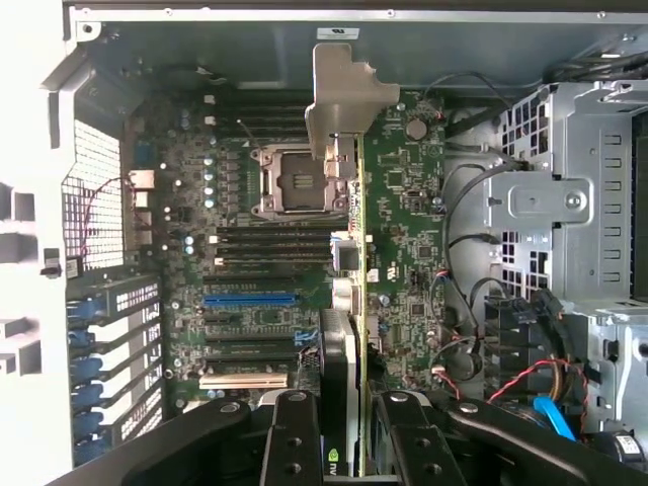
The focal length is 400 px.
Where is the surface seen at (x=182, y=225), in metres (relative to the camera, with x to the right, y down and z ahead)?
(-0.139, -0.022, 0.395)

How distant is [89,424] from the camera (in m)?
0.281

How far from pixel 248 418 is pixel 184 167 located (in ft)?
1.123

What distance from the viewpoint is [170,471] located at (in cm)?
8.0

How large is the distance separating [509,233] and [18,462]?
1.823 ft

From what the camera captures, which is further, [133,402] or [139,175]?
[139,175]

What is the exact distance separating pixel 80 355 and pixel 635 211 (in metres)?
0.449

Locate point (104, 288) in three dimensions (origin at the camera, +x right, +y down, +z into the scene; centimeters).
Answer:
(-16.2, 3.0, 29.3)

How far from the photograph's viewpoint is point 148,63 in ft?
1.075

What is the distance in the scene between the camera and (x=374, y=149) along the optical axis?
1.309ft

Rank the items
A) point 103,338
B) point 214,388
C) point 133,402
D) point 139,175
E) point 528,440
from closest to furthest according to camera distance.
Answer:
point 528,440
point 103,338
point 133,402
point 139,175
point 214,388

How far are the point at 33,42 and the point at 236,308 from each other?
0.261 metres

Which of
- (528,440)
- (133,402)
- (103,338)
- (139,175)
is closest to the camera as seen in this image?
(528,440)

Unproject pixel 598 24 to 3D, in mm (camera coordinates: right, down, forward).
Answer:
(182, -147, 260)

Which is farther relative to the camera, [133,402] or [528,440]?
[133,402]

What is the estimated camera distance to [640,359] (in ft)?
0.980

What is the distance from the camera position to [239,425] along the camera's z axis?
0.093 m

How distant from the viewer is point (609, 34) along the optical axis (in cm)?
28.3

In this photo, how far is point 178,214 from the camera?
0.388 m

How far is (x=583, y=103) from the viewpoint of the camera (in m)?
0.292

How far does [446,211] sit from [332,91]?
0.281m

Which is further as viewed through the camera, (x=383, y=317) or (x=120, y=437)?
(x=383, y=317)

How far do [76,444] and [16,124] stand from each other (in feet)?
1.083
